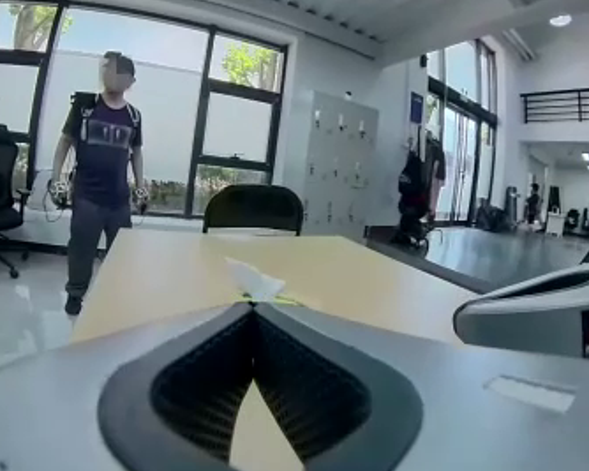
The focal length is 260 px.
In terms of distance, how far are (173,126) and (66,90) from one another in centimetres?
107.2

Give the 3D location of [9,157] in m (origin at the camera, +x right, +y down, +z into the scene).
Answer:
(-2.130, -0.467, 1.266)

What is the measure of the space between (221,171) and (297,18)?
1.761 metres

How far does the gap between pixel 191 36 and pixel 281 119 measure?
1261mm

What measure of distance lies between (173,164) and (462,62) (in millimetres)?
5428

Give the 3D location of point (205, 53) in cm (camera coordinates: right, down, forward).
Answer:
(-83.6, -174.8, 207.8)

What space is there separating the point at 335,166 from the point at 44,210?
8.406 ft

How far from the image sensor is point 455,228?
15.518ft

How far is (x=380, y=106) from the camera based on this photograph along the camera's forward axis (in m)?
2.954

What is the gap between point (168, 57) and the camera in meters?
1.935

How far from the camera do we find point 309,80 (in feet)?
7.946

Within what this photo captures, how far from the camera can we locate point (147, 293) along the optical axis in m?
0.446

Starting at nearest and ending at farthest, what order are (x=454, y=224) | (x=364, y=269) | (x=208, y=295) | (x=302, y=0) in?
(x=208, y=295)
(x=364, y=269)
(x=302, y=0)
(x=454, y=224)

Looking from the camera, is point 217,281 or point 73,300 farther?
point 73,300

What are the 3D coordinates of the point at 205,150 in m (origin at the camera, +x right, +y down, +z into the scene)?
(-0.861, -0.810, 2.381)

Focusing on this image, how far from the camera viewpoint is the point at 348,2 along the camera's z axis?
1903mm

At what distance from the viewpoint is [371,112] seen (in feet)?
7.836

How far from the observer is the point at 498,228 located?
506.8cm

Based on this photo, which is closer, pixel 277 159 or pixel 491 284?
pixel 491 284

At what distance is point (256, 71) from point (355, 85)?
1148 mm

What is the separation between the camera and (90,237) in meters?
1.161

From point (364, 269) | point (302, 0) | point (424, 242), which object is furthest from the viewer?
point (424, 242)

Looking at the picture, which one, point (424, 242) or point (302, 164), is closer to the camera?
point (302, 164)
